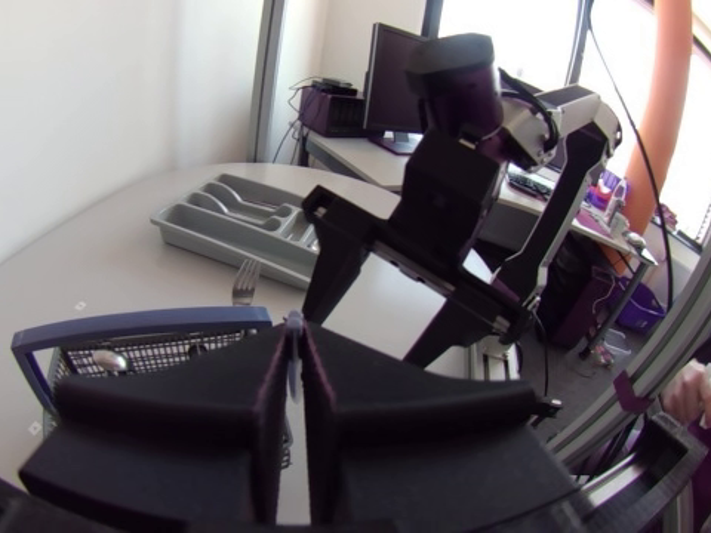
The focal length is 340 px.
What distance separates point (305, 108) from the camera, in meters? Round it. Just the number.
1.44
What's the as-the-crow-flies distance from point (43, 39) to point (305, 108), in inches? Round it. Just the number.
48
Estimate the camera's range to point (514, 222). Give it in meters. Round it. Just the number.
2.33
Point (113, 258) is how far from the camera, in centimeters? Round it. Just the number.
52
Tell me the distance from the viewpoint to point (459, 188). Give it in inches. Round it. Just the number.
6
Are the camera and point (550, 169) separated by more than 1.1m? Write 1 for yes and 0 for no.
1
